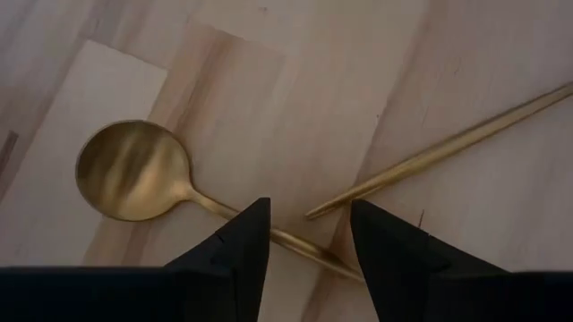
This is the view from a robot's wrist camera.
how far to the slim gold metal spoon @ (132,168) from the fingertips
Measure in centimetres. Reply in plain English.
roughly 7.8 centimeters

